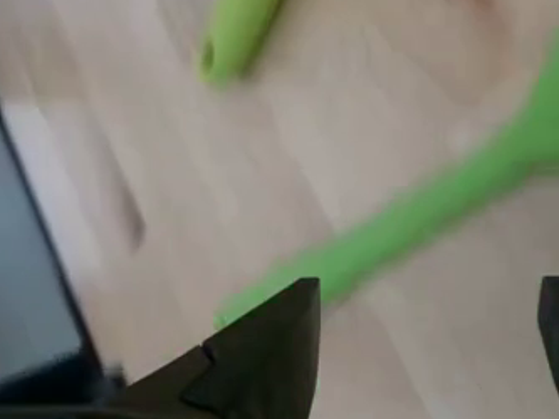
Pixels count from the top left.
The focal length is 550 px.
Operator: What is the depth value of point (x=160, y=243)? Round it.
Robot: 24 centimeters.
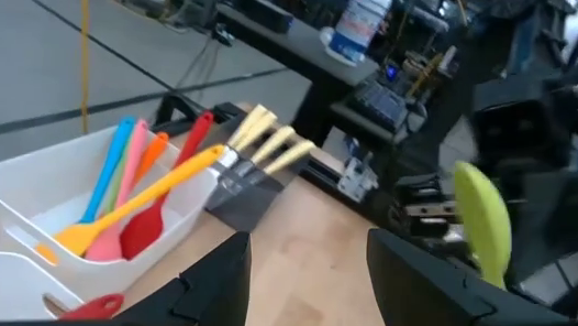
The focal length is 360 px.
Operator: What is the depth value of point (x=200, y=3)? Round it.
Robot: 450 centimeters.
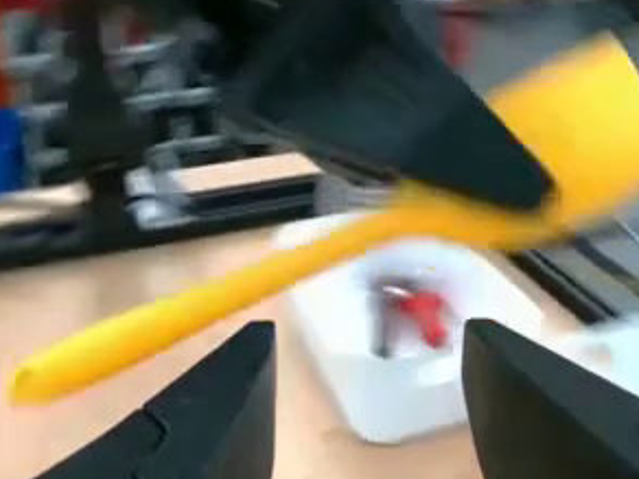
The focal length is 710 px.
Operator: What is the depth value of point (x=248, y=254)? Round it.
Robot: 72 centimeters.
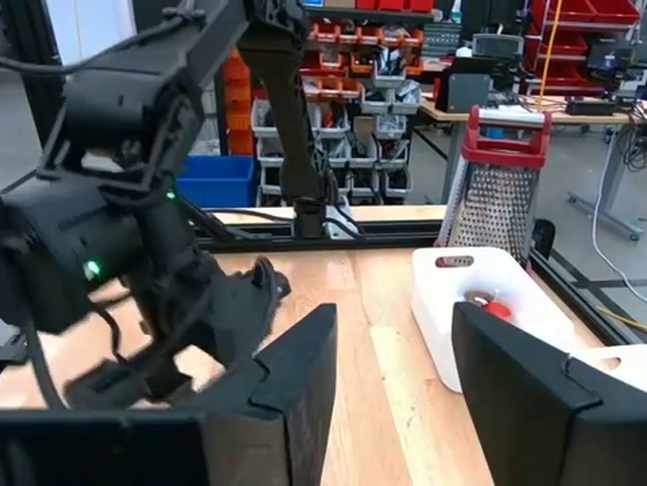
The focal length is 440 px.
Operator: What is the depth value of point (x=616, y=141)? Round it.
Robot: 256 centimeters.
